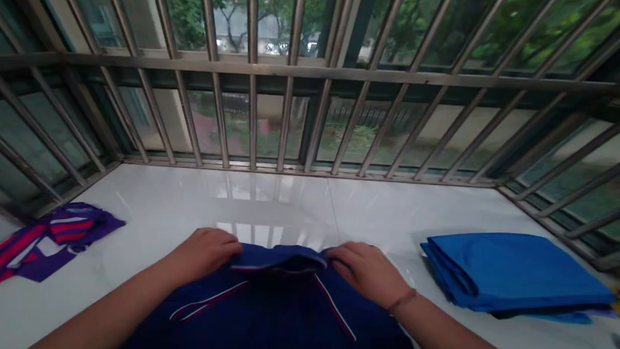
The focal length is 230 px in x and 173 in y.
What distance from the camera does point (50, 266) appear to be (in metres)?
0.397

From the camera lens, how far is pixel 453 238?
0.565m

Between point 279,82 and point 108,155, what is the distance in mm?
691

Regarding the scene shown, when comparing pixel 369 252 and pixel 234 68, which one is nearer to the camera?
pixel 369 252

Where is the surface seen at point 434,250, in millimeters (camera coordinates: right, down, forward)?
(278, 230, 563)

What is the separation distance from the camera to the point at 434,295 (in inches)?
20.91

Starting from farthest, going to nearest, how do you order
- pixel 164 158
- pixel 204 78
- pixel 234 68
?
1. pixel 164 158
2. pixel 204 78
3. pixel 234 68

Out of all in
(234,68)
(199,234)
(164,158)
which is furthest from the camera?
(164,158)

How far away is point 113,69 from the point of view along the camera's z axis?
0.600 m

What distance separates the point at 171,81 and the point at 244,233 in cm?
95.2

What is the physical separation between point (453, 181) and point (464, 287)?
60.3 cm

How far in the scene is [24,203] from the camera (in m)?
0.495

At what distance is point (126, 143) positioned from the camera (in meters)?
0.815

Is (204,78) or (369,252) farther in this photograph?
(204,78)

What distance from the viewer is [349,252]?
409 mm

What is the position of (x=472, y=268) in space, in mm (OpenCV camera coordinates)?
(314, 245, 494)

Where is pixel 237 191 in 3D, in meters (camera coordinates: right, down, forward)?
(-0.316, 0.098, 0.967)

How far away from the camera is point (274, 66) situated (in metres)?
0.608

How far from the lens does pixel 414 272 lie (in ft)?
1.925

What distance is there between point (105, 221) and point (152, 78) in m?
0.570

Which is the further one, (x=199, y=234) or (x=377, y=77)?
(x=377, y=77)

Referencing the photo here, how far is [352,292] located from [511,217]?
0.723m

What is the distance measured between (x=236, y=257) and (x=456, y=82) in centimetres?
76.7
